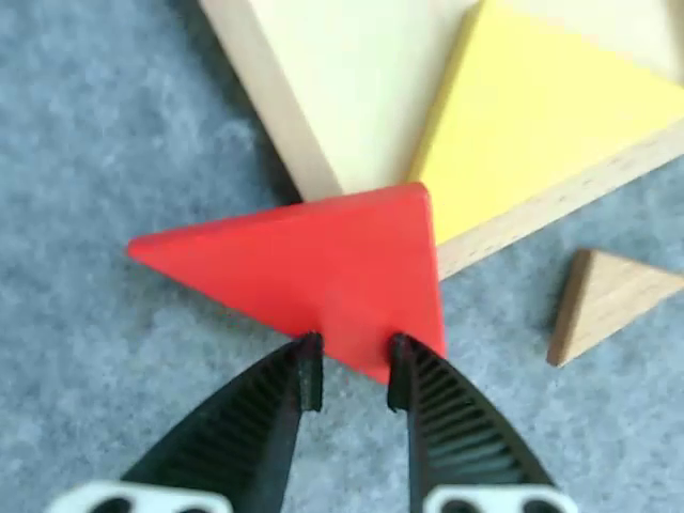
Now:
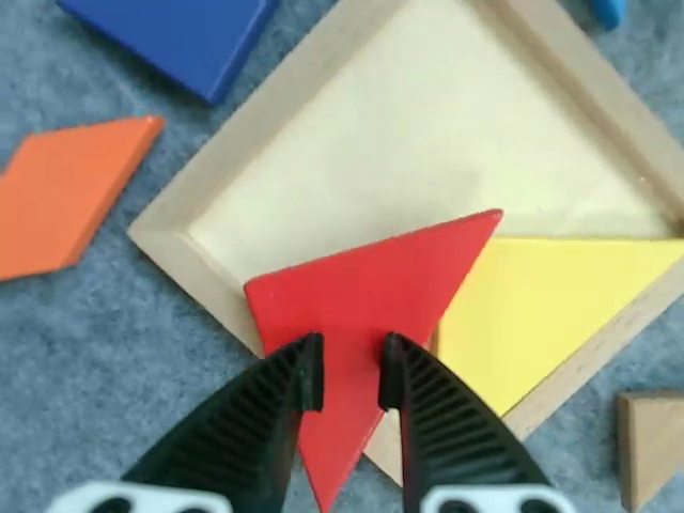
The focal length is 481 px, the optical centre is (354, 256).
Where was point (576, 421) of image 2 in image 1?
[531, 264]
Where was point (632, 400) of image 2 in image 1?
[595, 251]
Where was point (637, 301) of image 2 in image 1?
[636, 149]
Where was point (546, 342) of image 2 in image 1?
[542, 157]
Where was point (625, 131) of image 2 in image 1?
out of view
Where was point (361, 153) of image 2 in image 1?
out of view
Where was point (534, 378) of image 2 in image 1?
[518, 192]
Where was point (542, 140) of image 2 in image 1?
out of view
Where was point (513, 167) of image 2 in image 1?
out of view
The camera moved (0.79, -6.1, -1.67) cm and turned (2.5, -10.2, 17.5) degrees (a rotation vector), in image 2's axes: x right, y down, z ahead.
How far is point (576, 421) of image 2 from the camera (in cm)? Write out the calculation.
Match in image 1: (531, 264)
Lens distortion: small
Corrected for the turn = (531, 264) rotated by (-2.5, 10.2, -17.5) degrees = (631, 214)
Parallax in y = 214 - 421 = -207 px
Pixels from centre = 214 - 256 = -42 px
Depth = (focal length * move down - pixels from centre * move ahead) / parallax = (481 * (-6.1) - (-42) * (-1.67)) / (-207) = (-2934.1 - 70.14) / (-207) = -3004.24 / (-207) = 14.5 cm
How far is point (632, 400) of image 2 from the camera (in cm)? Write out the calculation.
Match in image 1: (595, 251)
Lens distortion: small
Corrected for the turn = (595, 251) rotated by (-2.5, 10.2, -17.5) degrees = (700, 178)
Parallax in y = 178 - 400 = -222 px
Pixels from centre = 178 - 256 = -78 px
Depth = (focal length * move down - pixels from centre * move ahead) / parallax = (481 * (-6.1) - (-78) * (-1.67)) / (-222) = (-2934.1 - 130.26) / (-222) = -3064.36 / (-222) = 13.8 cm
